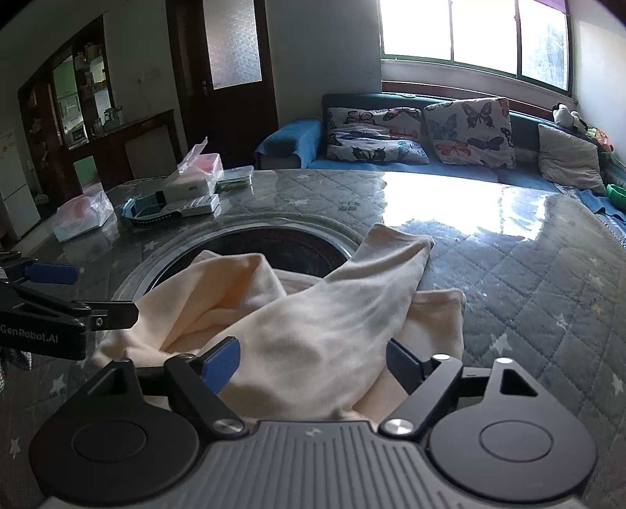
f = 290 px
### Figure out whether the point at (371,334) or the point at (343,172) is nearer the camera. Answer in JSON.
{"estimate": "point at (371,334)"}

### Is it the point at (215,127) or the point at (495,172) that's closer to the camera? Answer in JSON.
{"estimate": "point at (495,172)"}

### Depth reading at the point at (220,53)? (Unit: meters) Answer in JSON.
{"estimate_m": 1.97}

